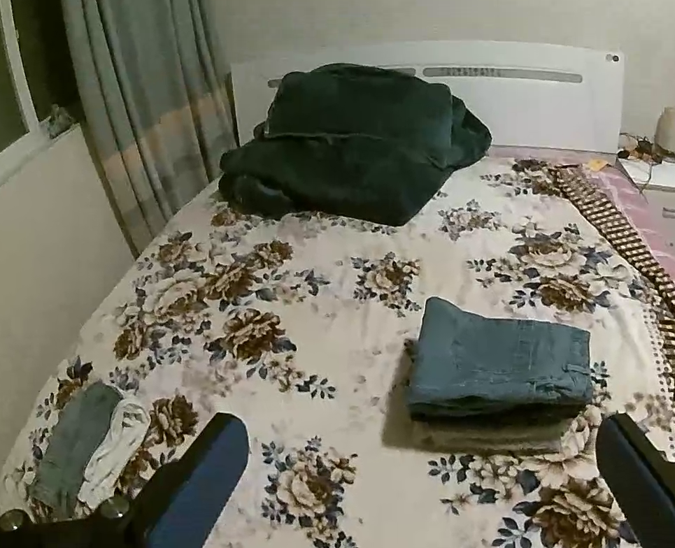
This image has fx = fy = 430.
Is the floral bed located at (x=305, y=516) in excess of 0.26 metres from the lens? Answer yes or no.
Yes
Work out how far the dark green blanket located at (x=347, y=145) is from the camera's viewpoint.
1.298 metres
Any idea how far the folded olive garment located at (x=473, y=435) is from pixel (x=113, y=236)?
1.286 metres
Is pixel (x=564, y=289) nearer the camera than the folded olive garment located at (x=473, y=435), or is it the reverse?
The folded olive garment located at (x=473, y=435)
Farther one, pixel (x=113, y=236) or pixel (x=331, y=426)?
Pixel (x=113, y=236)
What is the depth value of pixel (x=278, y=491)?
0.602 metres
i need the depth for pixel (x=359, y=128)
1.350 metres
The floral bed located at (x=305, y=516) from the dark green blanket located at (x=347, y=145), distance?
1.058 metres
